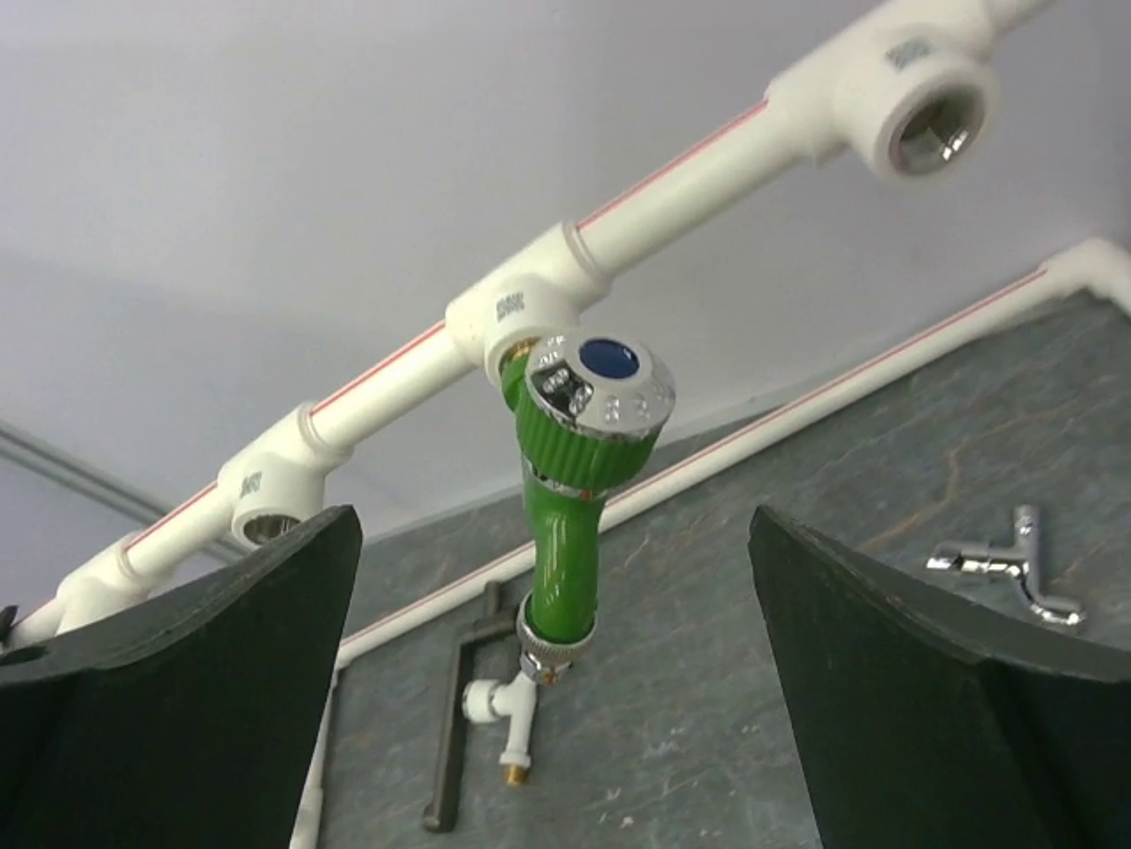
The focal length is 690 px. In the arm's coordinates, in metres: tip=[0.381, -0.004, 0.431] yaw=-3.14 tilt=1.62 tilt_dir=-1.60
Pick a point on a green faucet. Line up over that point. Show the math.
Green faucet: at (575, 496)
Going straight down, the gripper lands: below the picture
Error right in the picture ≈ -0.009 m
Error up in the picture ≈ 0.026 m
Picture right, in the arm's axes = (cos(yaw), sin(yaw)) = (cos(-3.14), sin(-3.14)) = (-1.000, -0.002)
Picture up, in the arm's axes = (-sin(yaw), cos(yaw)) = (0.002, -1.000)
Move = error right × picture right + error up × picture up = -0.009 × (-1.000, -0.002) + 0.026 × (0.002, -1.000) = (0.009, -0.026) m
Goal = tip + move = (0.381, -0.004) + (0.009, -0.026) = (0.390, -0.030) m
Length of the move = √(0.009² + (-0.026)²) = 0.028 m
Lined up before moving (within 0.02 m)? 0.028 ≥ 0.02, so no
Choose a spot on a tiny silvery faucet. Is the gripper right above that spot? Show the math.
Tiny silvery faucet: at (1008, 566)
Going straight down, the gripper lands: below the picture
Error right in the picture ≈ 0.088 m
Error up in the picture ≈ 0.158 m
Picture right, in the arm's axes = (cos(yaw), sin(yaw)) = (cos(-3.14), sin(-3.14)) = (-1.000, -0.002)
Picture up, in the arm's axes = (-sin(yaw), cos(yaw)) = (0.002, -1.000)
Move = error right × picture right + error up × picture up = 0.088 × (-1.000, -0.002) + 0.158 × (0.002, -1.000) = (-0.088, -0.158) m
Goal = tip + move = (0.381, -0.004) + (-0.088, -0.158) = (0.293, -0.162) m
Length of the move = √((-0.088)² + (-0.158)²) = 0.181 m
Lined up (within 0.02 m)? 0.181 ≥ 0.02, so no
